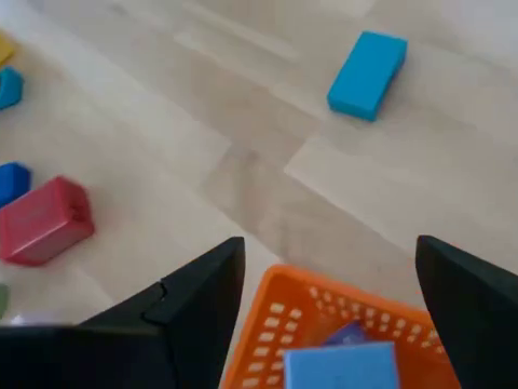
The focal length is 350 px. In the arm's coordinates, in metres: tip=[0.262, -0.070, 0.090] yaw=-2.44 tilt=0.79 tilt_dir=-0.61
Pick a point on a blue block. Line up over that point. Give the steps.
Blue block: at (373, 63)
Going straight down, the gripper lands at: (366, 294)
Offset right in the picture ~ 0.018 m
Offset up in the picture ~ 0.151 m
Picture right, in the arm's axes = (cos(yaw), sin(yaw)) = (cos(-2.44), sin(-2.44)) = (-0.764, -0.645)
Picture up, in the arm's axes = (-sin(yaw), cos(yaw)) = (0.645, -0.764)
Move = offset right * picture right + offset up * picture up = 0.018 * (-0.764, -0.645) + 0.151 * (0.645, -0.764) = (0.084, -0.127) m
New position = tip + move = (0.262, -0.070) + (0.084, -0.127) = (0.346, -0.197) m
Distance to move = sqrt(0.084**2 + (-0.127)**2) = 0.152 m
Lined up to begin with (within 0.02 m)? 0.152 >= 0.02, so no
